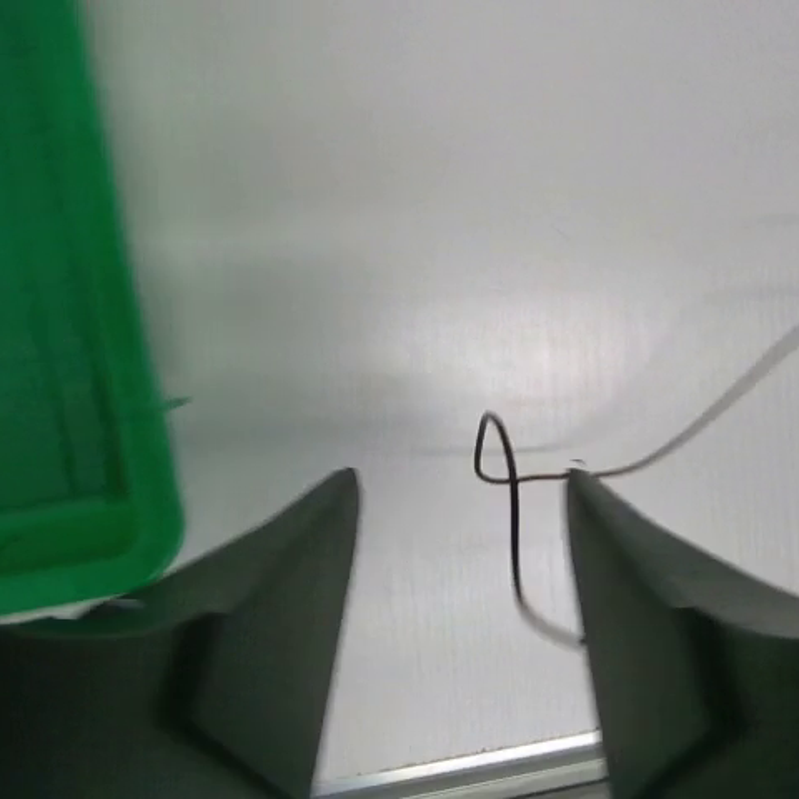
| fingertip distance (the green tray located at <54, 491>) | 165 mm |
